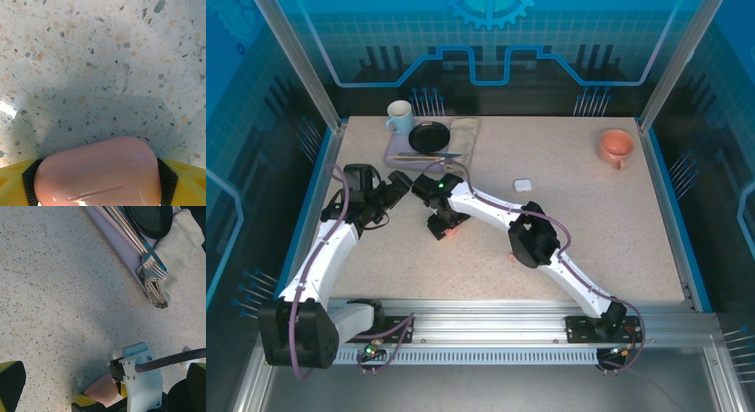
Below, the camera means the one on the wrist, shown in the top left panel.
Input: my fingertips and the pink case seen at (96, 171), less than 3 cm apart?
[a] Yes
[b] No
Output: [a]
